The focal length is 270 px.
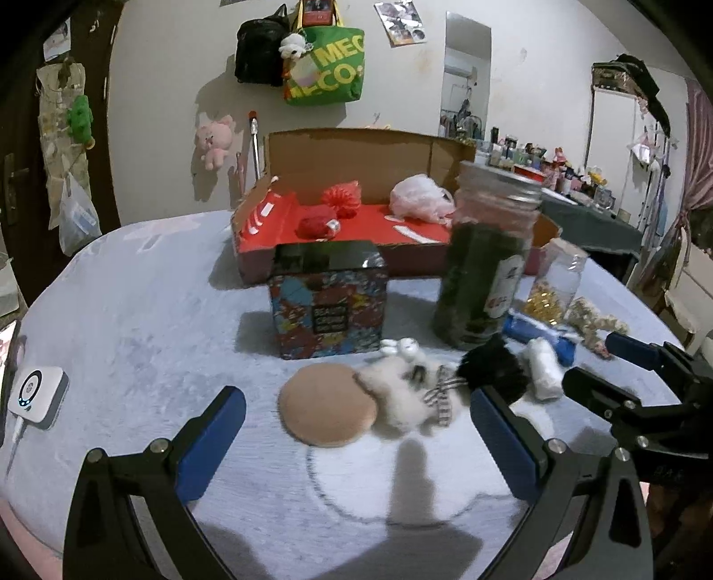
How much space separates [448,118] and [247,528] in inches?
179.12

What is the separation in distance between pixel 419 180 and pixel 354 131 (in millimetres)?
136

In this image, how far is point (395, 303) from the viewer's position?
230 mm

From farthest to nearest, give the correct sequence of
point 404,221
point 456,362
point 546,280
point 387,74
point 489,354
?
point 387,74, point 404,221, point 546,280, point 456,362, point 489,354

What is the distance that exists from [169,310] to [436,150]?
0.473 meters

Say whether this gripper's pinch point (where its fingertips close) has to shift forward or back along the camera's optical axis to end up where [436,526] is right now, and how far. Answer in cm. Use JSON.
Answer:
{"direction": "back", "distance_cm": 3.8}

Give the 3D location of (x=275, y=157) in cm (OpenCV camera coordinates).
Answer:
(-13.5, -25.0, 38.7)

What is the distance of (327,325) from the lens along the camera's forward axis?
0.545ft

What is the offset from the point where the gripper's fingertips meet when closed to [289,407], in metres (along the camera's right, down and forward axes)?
(-0.035, 0.016, 0.004)

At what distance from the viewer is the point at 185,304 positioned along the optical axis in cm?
21.4

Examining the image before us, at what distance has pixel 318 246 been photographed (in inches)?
6.60

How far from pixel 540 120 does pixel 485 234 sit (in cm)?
182.5

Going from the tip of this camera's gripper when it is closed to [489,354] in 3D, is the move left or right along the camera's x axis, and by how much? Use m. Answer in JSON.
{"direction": "right", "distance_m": 0.076}

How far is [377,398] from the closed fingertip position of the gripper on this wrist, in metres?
0.022

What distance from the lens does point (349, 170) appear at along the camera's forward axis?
1.386 feet

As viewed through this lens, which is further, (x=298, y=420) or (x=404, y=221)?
(x=404, y=221)

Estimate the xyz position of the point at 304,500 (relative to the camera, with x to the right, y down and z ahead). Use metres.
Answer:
(-0.025, 0.089, 0.103)

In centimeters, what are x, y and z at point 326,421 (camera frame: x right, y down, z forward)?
(-1.5, 5.6, 12.9)

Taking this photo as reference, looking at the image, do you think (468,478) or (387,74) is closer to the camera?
(468,478)

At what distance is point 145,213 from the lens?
1071 millimetres

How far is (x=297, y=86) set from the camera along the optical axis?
787mm

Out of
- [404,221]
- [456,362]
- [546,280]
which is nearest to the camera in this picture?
[456,362]

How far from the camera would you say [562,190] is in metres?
1.050

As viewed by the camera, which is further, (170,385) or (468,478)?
(170,385)

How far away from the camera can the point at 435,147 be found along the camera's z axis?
0.412 m

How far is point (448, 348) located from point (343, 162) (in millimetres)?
366

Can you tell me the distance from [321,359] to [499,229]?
139mm
